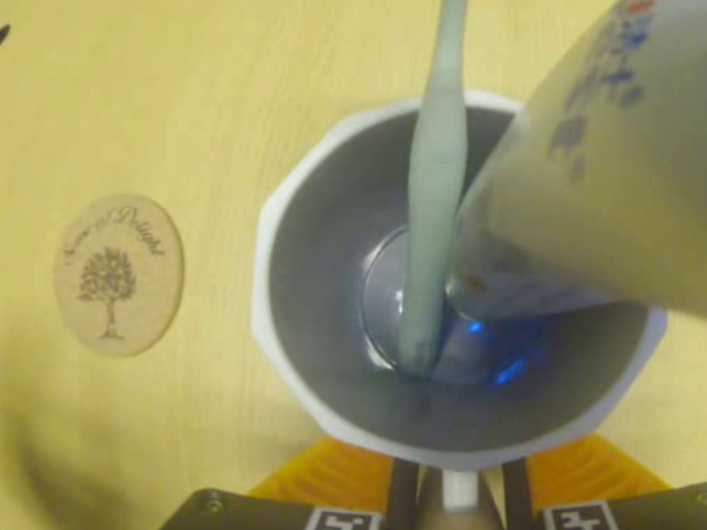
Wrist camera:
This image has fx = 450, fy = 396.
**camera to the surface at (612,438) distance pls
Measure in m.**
0.156

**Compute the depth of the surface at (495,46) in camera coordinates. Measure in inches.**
7.9

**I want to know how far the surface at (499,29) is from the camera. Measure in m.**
0.203

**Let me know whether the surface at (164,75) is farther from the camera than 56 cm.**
no

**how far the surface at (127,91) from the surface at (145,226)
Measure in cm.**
11.2

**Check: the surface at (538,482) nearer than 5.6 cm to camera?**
no

